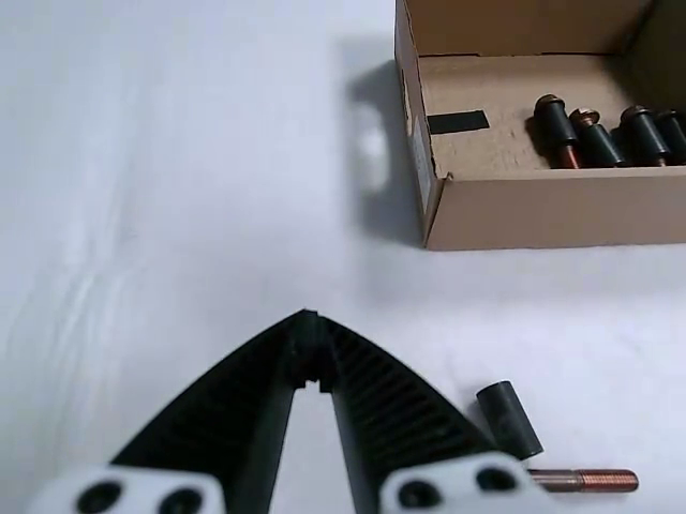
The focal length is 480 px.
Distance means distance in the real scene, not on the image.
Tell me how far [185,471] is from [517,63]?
38.2cm

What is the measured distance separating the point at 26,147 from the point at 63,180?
0.049 m

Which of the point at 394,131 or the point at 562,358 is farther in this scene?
the point at 394,131

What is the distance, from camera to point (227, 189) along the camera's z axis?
12.56 inches

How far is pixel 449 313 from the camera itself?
0.876ft

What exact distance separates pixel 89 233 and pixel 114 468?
0.838 feet

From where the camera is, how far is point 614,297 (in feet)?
0.894

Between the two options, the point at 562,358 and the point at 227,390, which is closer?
the point at 227,390

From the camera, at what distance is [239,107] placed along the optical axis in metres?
0.366

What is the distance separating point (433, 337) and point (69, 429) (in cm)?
18.5

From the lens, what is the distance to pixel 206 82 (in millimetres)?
383

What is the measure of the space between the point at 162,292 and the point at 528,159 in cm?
25.2

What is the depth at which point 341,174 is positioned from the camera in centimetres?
32.7

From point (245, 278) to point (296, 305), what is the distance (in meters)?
0.035

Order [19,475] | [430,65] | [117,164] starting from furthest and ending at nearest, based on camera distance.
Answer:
1. [430,65]
2. [117,164]
3. [19,475]

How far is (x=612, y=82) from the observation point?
0.375 meters

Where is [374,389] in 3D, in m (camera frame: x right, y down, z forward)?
(0.007, 0.028, 0.103)

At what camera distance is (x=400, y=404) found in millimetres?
98

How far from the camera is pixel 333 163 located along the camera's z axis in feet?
1.092

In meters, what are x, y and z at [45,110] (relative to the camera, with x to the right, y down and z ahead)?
(-0.224, -0.110, 0.364)

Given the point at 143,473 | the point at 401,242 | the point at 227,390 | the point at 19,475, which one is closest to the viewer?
the point at 143,473

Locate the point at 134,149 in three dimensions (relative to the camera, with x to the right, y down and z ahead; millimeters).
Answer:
(-147, -76, 341)
